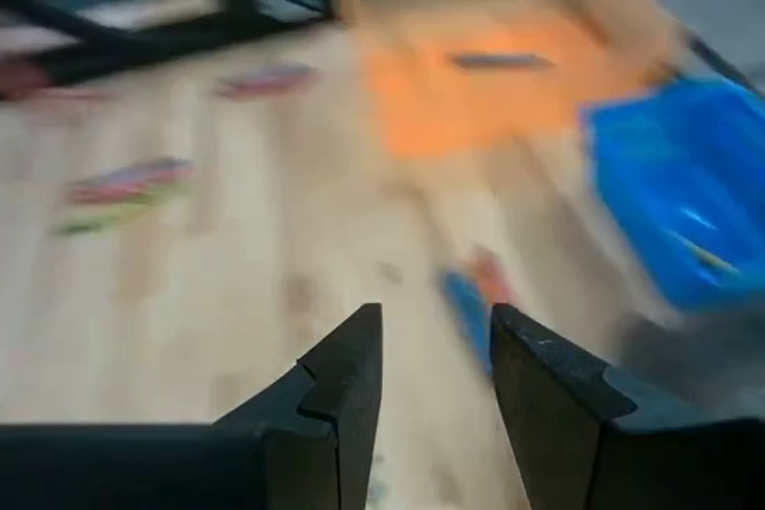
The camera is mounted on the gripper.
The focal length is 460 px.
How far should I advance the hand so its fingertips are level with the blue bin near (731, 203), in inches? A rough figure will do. 9 in or so.
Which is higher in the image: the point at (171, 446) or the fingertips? In the image, the fingertips appear higher than the point at (171, 446).
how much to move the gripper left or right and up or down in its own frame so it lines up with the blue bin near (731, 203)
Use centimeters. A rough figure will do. Shift 23 cm right and 3 cm down.
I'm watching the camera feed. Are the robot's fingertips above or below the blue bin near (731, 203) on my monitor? The robot's fingertips appear below the blue bin near (731, 203) in the photo.
